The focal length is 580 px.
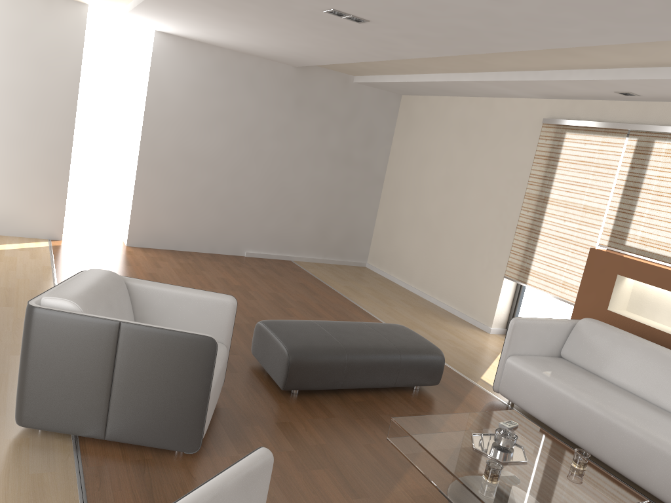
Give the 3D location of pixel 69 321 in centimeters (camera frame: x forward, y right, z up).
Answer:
(269, -123, -33)

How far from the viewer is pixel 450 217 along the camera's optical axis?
703 centimetres

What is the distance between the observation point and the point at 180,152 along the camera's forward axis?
6.98 m

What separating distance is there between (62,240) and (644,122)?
6081mm

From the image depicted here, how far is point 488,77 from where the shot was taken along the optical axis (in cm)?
549

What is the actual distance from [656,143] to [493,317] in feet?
7.80

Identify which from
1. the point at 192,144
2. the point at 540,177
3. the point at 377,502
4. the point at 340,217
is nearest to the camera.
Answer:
the point at 377,502

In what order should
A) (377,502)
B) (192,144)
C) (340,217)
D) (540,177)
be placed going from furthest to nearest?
(340,217)
(192,144)
(540,177)
(377,502)

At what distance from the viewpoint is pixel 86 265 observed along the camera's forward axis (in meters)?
5.84

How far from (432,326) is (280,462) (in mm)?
3375

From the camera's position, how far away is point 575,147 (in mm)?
5499

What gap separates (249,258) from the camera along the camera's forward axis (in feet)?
25.0

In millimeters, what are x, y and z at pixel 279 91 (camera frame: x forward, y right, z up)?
(7349, -709, 2026)

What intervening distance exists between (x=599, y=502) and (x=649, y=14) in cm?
226

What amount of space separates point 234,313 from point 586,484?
206 centimetres

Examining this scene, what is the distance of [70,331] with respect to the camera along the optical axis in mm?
2696

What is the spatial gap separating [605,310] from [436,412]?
2002mm

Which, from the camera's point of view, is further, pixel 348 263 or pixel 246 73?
pixel 348 263

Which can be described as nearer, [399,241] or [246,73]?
[246,73]

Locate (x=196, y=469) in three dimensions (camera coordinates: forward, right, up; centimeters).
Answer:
(280, -67, -105)

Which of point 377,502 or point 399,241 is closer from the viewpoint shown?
point 377,502

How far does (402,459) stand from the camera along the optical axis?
10.8ft

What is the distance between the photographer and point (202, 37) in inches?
251
